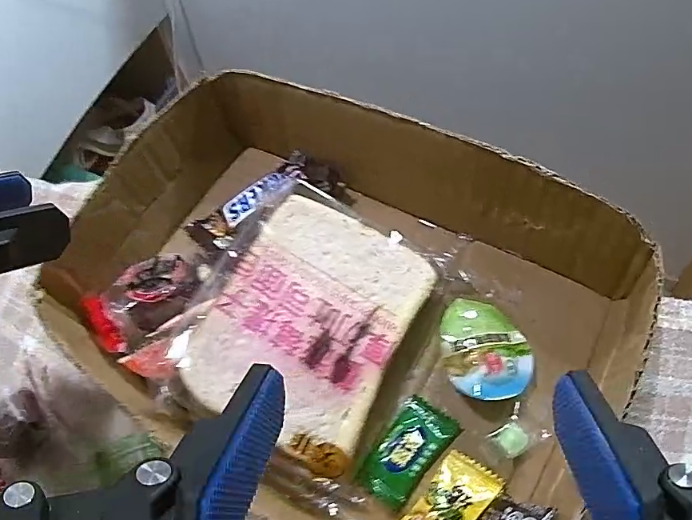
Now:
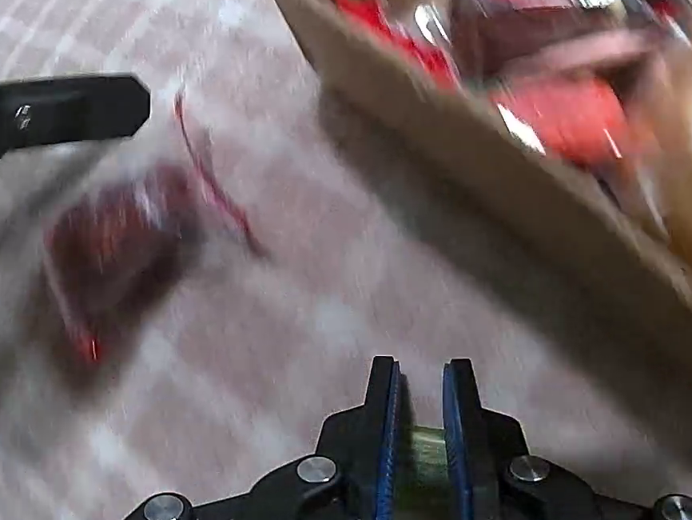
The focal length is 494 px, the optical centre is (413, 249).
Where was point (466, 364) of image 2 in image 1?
hidden
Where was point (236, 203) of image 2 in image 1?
[62, 408]
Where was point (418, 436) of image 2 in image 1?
hidden
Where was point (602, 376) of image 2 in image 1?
hidden
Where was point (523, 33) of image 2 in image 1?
[153, 312]
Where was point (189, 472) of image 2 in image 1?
out of view
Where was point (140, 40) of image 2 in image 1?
[8, 307]
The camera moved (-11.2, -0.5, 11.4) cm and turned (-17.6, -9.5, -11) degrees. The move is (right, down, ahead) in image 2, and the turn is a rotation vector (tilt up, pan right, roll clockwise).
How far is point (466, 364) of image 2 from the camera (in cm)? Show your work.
Same point in image 1: hidden, so can't triangulate
Depth by eye ≈ 11.7 cm
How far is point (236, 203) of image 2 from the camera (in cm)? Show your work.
Same point in image 1: (62, 408)
Lens distortion: too large to triangulate
Depth by eye ≈ 14.5 cm
